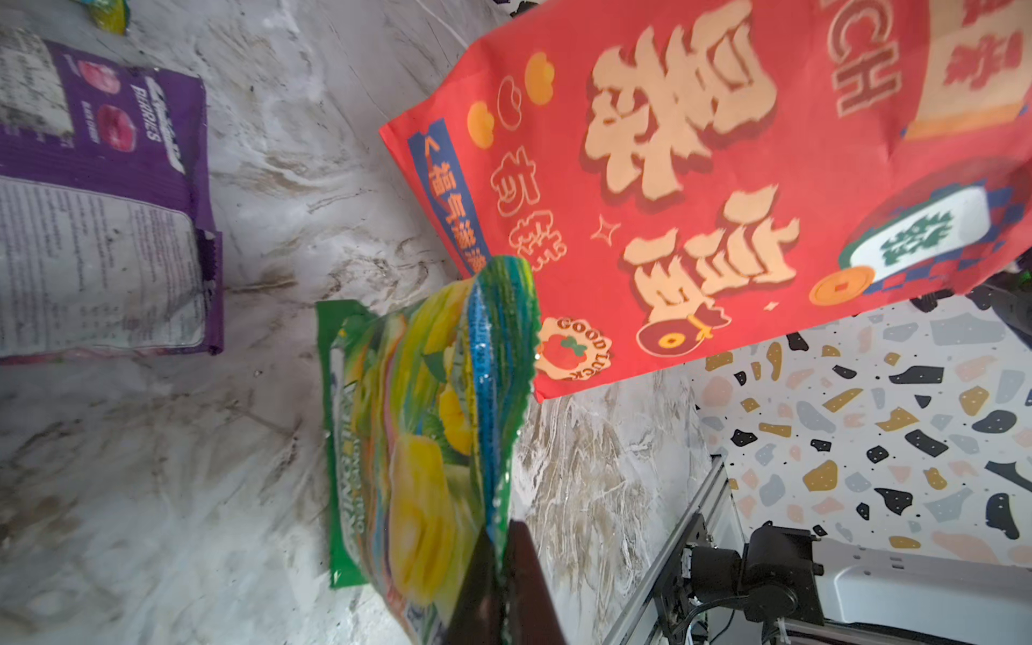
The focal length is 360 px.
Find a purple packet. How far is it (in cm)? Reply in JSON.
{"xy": [111, 223], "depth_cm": 13.7}
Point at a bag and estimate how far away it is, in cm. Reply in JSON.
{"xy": [699, 195], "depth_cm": 18.5}
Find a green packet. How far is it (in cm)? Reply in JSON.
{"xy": [413, 436], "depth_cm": 11.6}
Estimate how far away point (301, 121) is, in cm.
23.6
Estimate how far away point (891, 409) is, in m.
0.602
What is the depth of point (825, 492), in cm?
66.8
